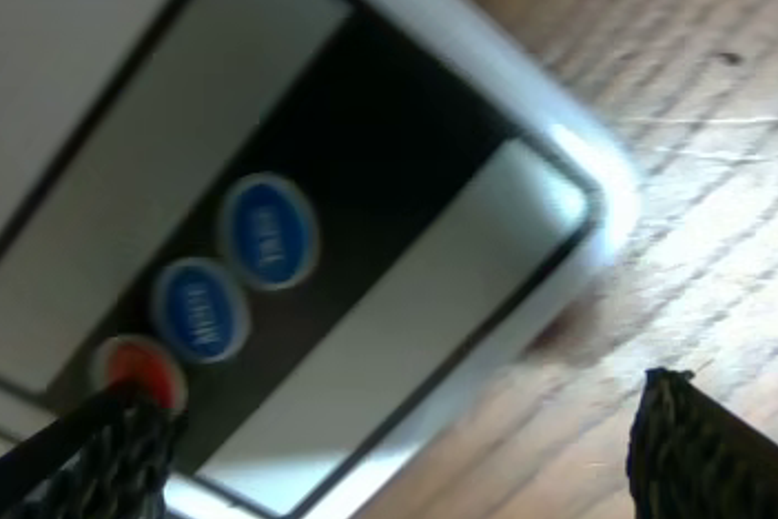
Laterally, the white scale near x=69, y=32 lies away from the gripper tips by 1.3 inches to the left.
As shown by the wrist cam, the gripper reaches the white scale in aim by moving up.
